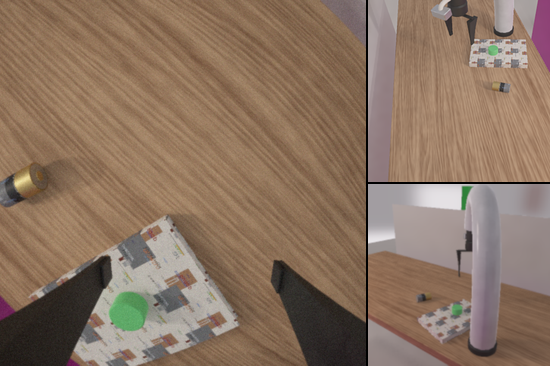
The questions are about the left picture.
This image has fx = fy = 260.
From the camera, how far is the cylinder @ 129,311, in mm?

240 mm.

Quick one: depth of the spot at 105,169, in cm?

26.4 cm.

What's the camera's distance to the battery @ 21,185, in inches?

9.4 in.

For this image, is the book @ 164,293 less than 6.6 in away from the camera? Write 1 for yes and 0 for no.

0

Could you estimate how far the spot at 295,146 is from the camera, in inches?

9.8 in.

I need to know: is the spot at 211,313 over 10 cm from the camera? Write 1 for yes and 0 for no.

1

